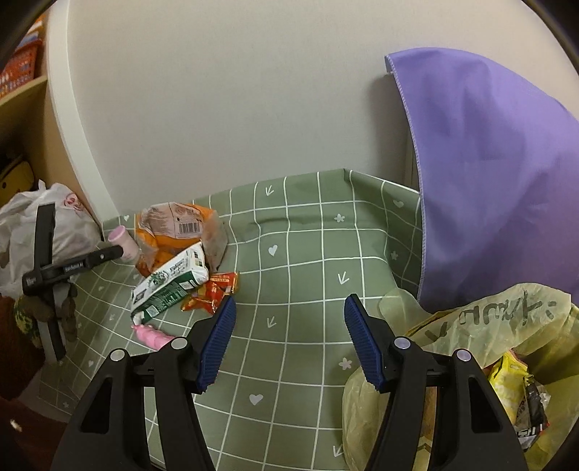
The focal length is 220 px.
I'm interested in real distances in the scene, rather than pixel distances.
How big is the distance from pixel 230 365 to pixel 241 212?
211mm

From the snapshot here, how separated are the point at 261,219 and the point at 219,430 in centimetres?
27.7

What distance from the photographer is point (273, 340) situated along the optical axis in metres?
0.247

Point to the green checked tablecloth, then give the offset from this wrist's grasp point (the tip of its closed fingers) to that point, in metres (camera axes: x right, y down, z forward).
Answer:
(307, 254), offset (0.022, -0.024, 0.151)

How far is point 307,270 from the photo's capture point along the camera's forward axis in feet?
0.893

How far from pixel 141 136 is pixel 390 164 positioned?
413 mm

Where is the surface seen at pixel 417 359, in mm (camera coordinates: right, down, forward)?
(45, 40, 61)

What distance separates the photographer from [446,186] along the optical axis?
7.29 inches

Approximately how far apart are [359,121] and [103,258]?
0.385m

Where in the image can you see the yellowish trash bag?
[488, 326]

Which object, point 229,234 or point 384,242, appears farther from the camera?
point 229,234

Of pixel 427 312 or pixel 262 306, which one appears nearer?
pixel 427 312

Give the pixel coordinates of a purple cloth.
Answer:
[506, 174]

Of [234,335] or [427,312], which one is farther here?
[234,335]

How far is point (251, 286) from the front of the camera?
30.4 centimetres

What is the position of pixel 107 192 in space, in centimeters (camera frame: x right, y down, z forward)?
(-43.1, -12.1, 39.1)

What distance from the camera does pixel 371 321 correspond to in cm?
8.9

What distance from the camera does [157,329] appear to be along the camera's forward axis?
25.2 cm

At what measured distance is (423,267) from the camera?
0.661ft

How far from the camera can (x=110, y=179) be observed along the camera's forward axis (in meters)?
0.368
